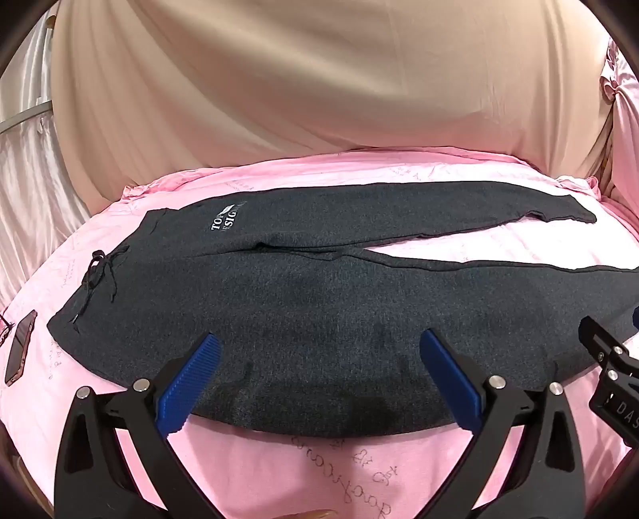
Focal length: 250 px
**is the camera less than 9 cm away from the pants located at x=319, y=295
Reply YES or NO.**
NO

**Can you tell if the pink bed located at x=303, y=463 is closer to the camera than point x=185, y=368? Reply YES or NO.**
NO

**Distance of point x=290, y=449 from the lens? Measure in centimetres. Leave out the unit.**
10.7

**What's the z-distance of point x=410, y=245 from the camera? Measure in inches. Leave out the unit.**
9.5

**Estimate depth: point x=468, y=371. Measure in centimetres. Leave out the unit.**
7.2

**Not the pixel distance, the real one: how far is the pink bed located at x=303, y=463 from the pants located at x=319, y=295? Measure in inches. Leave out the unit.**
4.8

